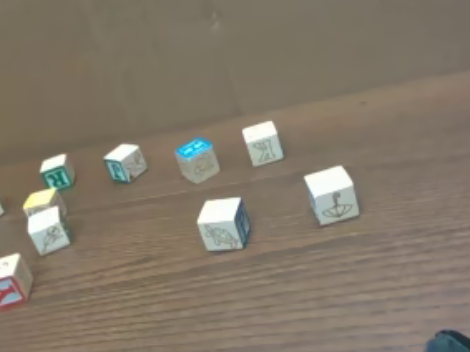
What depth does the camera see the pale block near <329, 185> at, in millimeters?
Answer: approx. 396 millimeters
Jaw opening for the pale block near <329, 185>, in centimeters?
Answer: approx. 3.2 centimeters
